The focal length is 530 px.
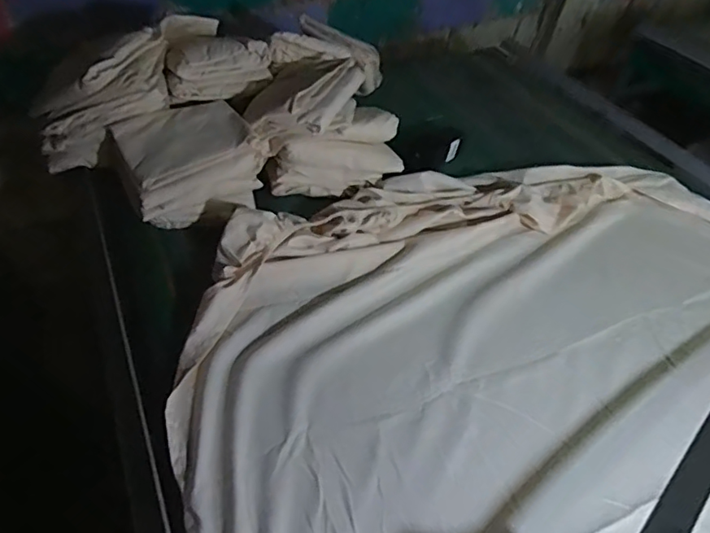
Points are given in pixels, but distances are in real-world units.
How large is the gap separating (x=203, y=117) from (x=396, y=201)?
41.0 cm

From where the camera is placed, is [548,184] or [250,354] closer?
[250,354]

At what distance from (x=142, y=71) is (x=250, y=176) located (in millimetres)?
294

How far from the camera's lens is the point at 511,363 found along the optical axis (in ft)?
2.774

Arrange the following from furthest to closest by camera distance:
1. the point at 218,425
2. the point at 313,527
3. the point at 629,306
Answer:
the point at 629,306, the point at 218,425, the point at 313,527

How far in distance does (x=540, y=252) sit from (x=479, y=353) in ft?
0.880

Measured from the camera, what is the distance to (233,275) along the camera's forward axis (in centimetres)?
82.9

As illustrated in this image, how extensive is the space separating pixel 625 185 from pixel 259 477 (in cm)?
92.9

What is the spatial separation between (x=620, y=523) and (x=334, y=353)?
406 mm

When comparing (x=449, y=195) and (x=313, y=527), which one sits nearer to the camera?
(x=313, y=527)

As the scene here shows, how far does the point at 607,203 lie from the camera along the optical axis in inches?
43.88

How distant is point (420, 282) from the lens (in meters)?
0.914

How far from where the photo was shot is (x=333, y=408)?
74.8 centimetres

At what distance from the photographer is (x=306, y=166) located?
1005 mm

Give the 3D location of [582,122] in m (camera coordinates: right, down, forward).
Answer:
(0.589, -0.380, 1.446)

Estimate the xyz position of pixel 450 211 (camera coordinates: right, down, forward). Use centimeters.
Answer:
(17.3, -10.5, 101.1)

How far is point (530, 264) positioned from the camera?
979 millimetres

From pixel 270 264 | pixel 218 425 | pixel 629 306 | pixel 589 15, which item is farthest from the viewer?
pixel 589 15

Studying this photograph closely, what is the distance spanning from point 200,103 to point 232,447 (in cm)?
67.4

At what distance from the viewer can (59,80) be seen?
3.442ft

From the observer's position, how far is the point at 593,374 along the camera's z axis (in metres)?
0.859

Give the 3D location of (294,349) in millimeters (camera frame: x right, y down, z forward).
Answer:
(-92, 123, 799)

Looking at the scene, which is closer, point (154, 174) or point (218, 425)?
point (218, 425)
